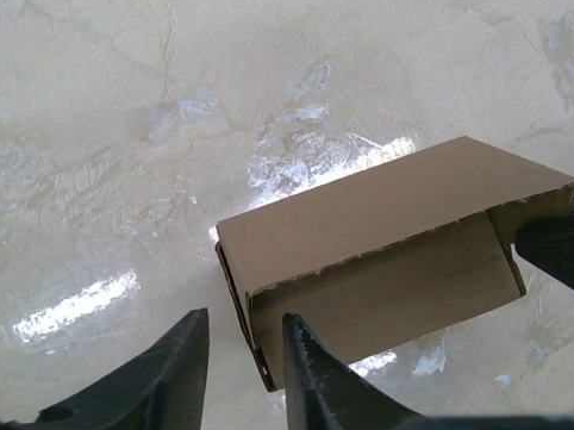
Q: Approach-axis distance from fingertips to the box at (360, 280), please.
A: Roughly 2.9 centimetres ahead of the tips.
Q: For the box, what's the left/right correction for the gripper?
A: It comes to 4.3 centimetres to the right.
